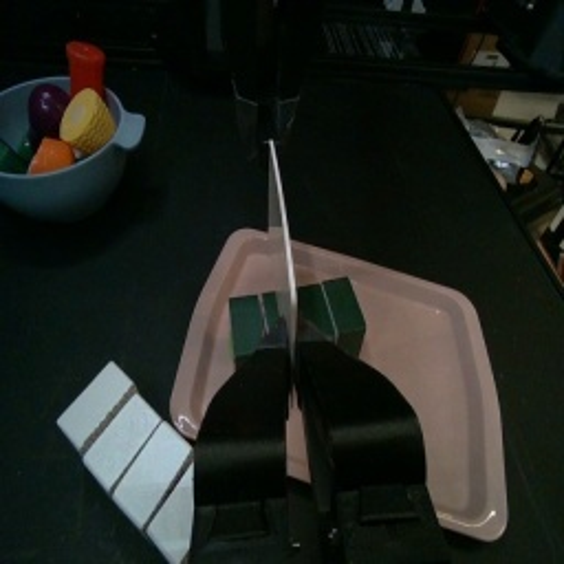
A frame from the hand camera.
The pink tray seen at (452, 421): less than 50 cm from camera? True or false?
true
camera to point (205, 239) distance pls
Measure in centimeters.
31.3 cm from the camera.
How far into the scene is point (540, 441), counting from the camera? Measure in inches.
I'd say 9.7 in.
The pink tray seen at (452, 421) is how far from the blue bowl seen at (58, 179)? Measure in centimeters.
About 33.1 cm.
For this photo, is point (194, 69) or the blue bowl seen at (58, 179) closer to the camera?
It looks like the blue bowl seen at (58, 179) is nearer.
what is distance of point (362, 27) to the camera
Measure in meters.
About 0.622 m from the camera.
